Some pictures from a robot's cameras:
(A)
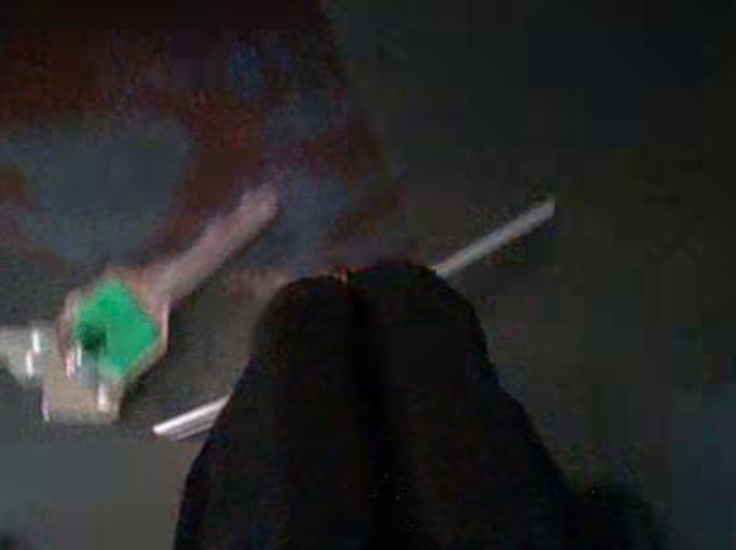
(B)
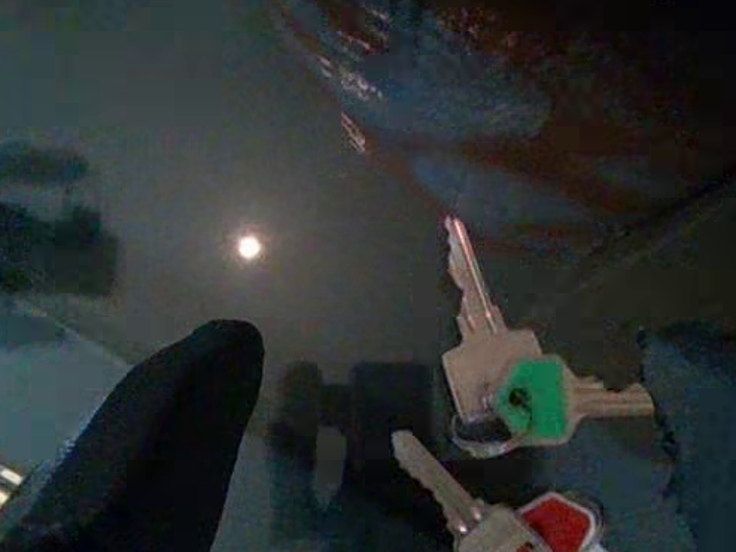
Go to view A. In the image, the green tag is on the left.
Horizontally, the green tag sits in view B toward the right.
